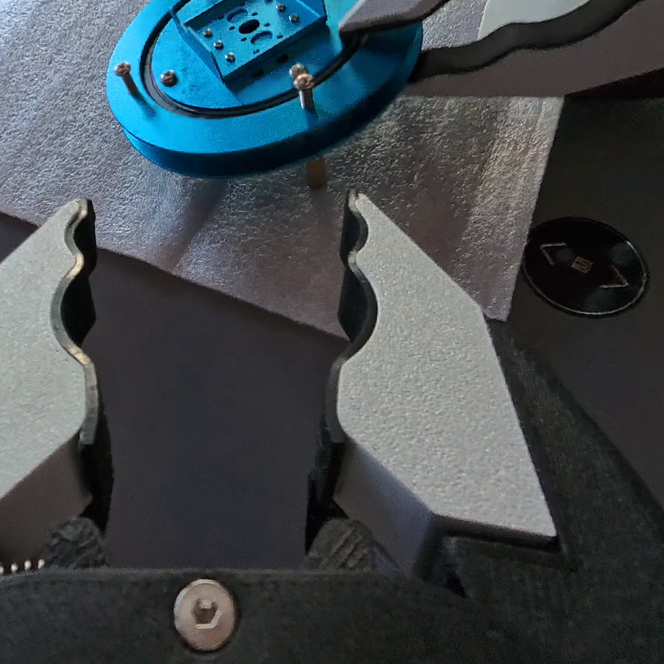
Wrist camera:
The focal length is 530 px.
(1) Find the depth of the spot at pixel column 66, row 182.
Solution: 19.9 cm
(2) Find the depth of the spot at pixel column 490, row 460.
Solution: 7.7 cm
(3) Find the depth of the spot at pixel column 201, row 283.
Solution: 18.4 cm
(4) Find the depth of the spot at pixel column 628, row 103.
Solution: 20.8 cm
